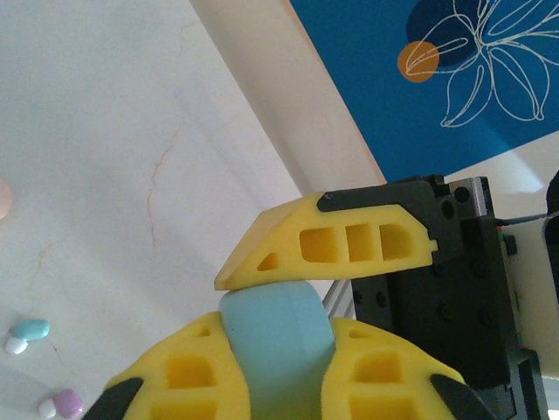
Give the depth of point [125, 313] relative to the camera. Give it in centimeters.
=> 31.2 cm
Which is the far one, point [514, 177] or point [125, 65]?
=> point [514, 177]
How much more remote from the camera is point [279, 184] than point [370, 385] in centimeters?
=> 52.0 cm
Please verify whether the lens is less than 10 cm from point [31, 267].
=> no
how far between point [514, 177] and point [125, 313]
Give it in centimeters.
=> 58.0 cm
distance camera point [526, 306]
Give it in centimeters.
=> 11.6 cm
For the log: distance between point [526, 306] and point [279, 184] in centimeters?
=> 48.3 cm
